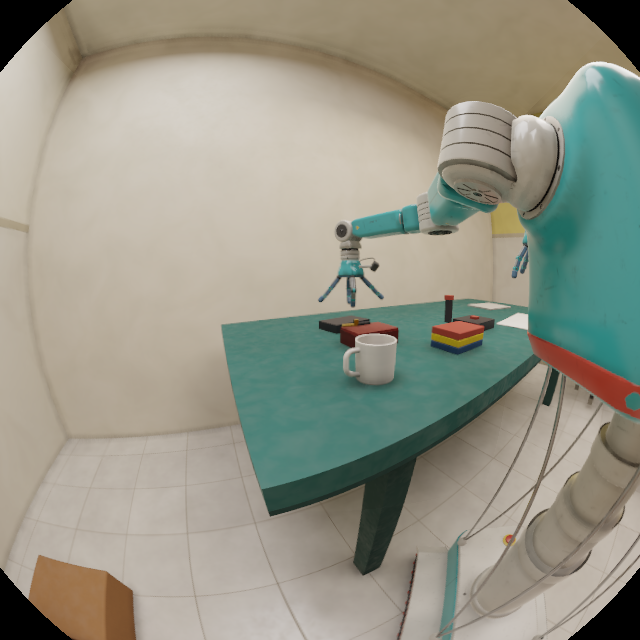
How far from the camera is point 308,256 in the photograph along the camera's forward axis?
4.896 feet

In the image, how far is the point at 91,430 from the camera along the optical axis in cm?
101.2

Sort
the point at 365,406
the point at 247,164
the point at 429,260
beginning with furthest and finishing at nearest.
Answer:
1. the point at 429,260
2. the point at 247,164
3. the point at 365,406

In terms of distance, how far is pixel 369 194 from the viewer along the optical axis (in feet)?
5.25

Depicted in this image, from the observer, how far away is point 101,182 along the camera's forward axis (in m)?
0.85

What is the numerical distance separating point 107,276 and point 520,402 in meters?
2.95

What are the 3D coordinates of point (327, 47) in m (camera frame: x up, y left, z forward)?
(2.310, -0.064, 1.123)

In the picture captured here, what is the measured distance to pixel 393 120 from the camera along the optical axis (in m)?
1.58

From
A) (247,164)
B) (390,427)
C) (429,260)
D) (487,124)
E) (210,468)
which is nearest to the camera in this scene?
(487,124)

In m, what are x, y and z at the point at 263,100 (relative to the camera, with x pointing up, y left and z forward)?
(1.492, 0.384, 1.150)

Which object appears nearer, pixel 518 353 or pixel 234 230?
pixel 518 353

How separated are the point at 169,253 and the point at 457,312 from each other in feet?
5.58

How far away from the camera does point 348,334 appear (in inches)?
29.74

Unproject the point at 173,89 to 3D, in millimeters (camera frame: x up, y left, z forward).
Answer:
(1524, 969, 873)

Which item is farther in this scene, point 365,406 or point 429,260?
point 429,260

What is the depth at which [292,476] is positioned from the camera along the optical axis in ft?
0.83

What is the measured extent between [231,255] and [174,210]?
1.453 ft

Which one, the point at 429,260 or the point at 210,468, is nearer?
the point at 210,468

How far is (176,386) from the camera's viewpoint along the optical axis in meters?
1.27

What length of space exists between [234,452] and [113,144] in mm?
2019

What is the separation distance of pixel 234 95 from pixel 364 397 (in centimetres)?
187.6

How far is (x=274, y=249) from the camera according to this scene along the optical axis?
4.580 feet

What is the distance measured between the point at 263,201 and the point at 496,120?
1.39m
